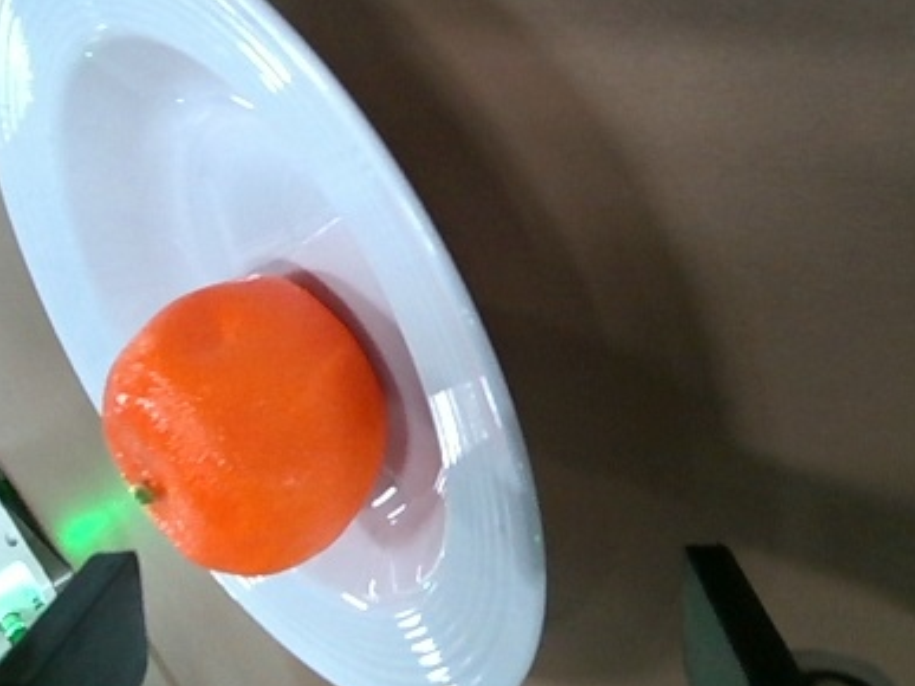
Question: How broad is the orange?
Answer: Side to side, the width of the orange is about 66 millimeters.

